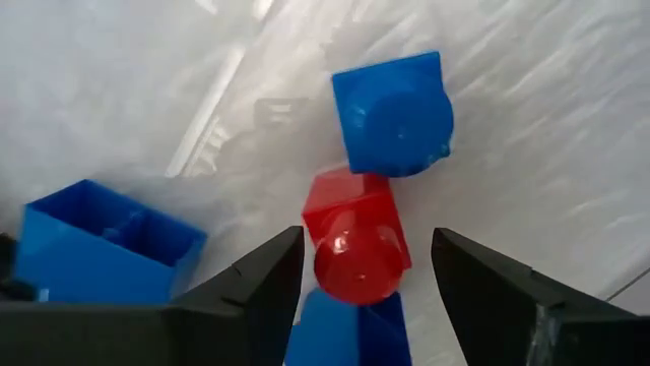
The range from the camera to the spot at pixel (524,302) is 2.4 in.
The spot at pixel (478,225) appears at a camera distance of 6.1 in.
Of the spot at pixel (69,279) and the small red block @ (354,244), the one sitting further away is the spot at pixel (69,279).
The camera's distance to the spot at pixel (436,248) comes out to 4.0 in.
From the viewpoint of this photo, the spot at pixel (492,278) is 2.8 in away.
